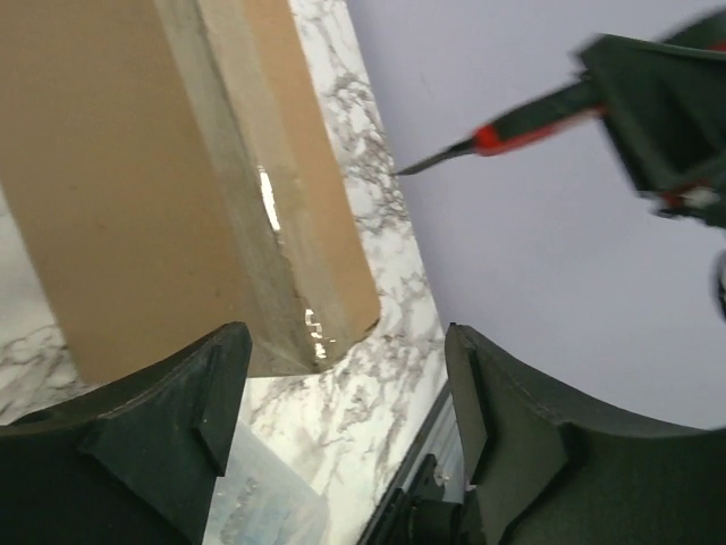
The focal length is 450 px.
In terms of distance to the camera, which is greater: the surface at 370,451 or the surface at 618,414? Reply in plain English. -> Looks like the surface at 370,451.
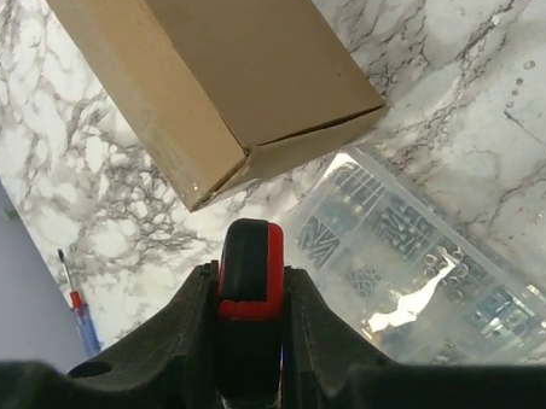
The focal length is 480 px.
In terms of distance to the camera, which is greater: the surface at 140,118 or the surface at 512,120? Reply in plain English. -> Looks like the surface at 512,120.
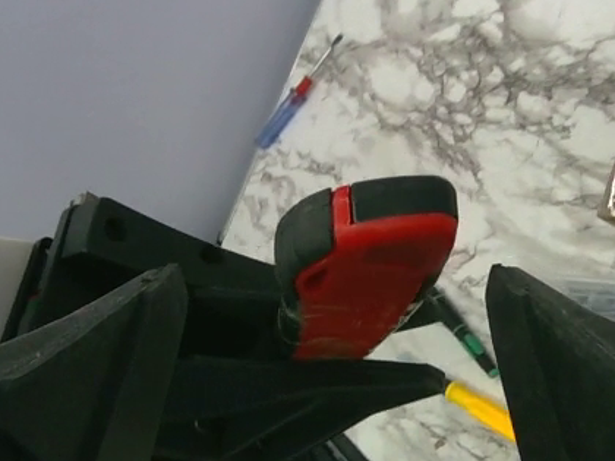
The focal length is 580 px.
In terms of distance to the camera, which is greater: the surface at 385,220 or the surface at 230,30? Reply in plain English. -> Looks like the surface at 230,30.
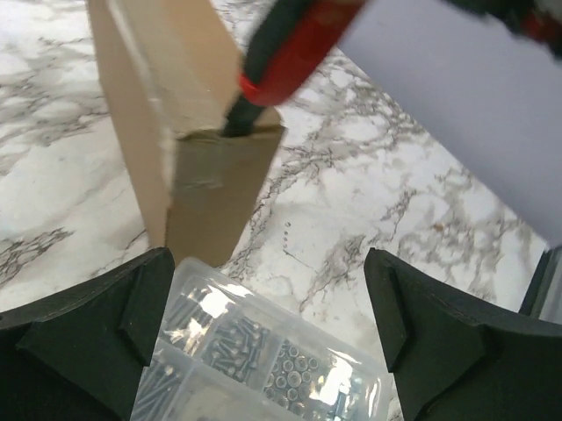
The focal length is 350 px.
In terms of distance to the camera, which is greater: the surface at 441,329 or the surface at 262,32? Reply in plain English. -> Looks like the surface at 262,32.
